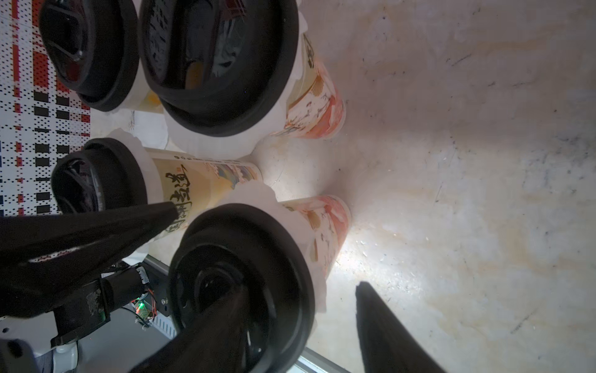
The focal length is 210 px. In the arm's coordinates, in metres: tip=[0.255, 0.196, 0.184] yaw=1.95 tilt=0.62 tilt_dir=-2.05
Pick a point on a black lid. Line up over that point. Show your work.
Black lid: pixel (218, 57)
Spot straight below the gripper: (301, 302)
Gap right in the image: about -0.035 m
Gap up in the image: about 0.102 m
Image right, in the arm's axes = (cos(yaw), sin(yaw)) = (cos(1.95), sin(1.95)) = (-0.370, 0.929)
Image up, in the arm's axes = (-sin(yaw), cos(yaw)) = (-0.929, -0.370)
Move = gap right * image right + gap up * image up = -0.035 * (-0.370, 0.929) + 0.102 * (-0.929, -0.370) = (-0.082, -0.070) m
New position = tip + move = (0.255, 0.196) + (-0.082, -0.070) = (0.173, 0.126) m
Length of the move = sqrt((-0.082)^2 + (-0.070)^2) = 0.108 m
Lined up to begin with (within 0.02 m)? 0.108 >= 0.02, so no
